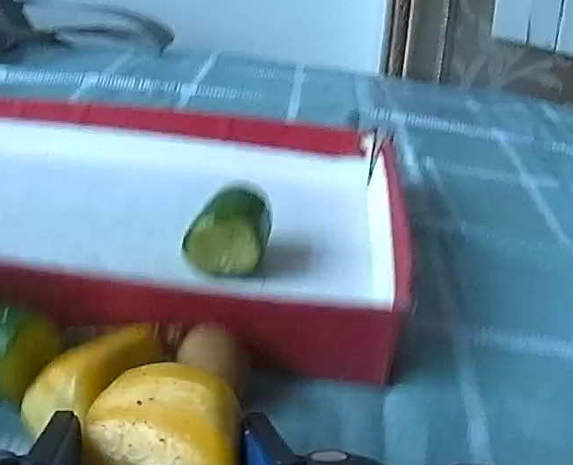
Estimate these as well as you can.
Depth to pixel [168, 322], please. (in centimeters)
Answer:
22.4 cm.
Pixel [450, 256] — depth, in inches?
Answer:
Estimated at 13.4 in.
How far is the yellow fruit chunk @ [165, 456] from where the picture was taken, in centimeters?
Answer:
I'd say 11.4 cm.
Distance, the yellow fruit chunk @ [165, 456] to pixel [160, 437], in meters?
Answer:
I'd say 0.004 m.
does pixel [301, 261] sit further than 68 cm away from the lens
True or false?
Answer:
false
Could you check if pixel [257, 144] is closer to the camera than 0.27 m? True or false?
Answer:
false
